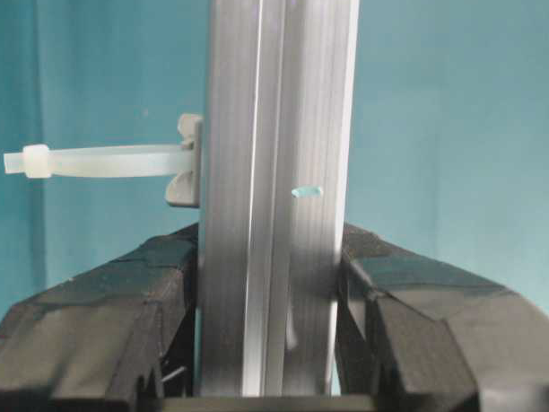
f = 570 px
1. What's the distance from my viewpoint to point (x=442, y=224)?
I'd estimate 0.495m.
2. From the camera, how far is point (x=247, y=338)?
Depth: 0.121m.
3. Distance of point (x=7, y=48) from the lens?
Around 0.453m.
4. In three-dimensional space, how far apart are point (x=247, y=338) and point (x=102, y=77)?
Approximately 0.396m.
5. Tell me how far into the scene point (x=102, y=77) sits, measured from the camera.
Close to 0.468m.
6. Along the viewing direction, how far away is point (x=130, y=117)?
Around 0.474m.
7. Which is closest to the camera between point (x=276, y=372) and point (x=404, y=105)?
Point (x=276, y=372) is the nearer one.
8. What's the length of the vector from point (x=7, y=48) to point (x=404, y=105)?
Roughly 0.326m in a straight line.
